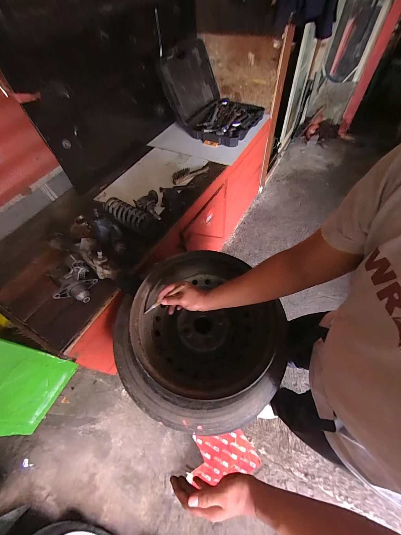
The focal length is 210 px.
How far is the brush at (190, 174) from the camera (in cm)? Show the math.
Opposite edges: (172, 180), (208, 168)
Physical size across the line of sight ≈ 19.8 cm
Size in pixels = √((208 - 172)² + (180 - 168)²) = 38 px
Distance = focal length × physical size / size in pixels = 210 × 19.8 / 38 = 109.4 cm
